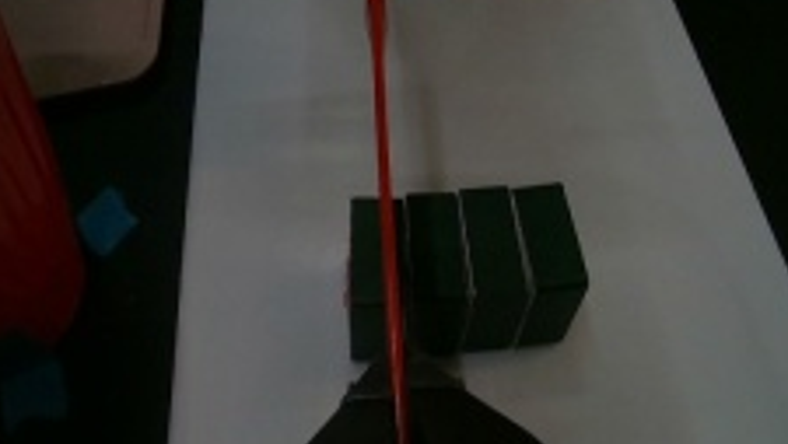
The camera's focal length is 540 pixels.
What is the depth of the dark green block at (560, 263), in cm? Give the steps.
Real size ≈ 1.9 cm
Edges: (526, 265), (582, 263)
Size in the image = √((582 - 526)² + (265 - 263)²) = 56 px
Distance = focal length × real size / size in the image = 540 × 1.9 / 56 = 18.3 cm
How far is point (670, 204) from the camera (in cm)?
23.8
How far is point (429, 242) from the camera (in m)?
0.184
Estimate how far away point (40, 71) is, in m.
0.262
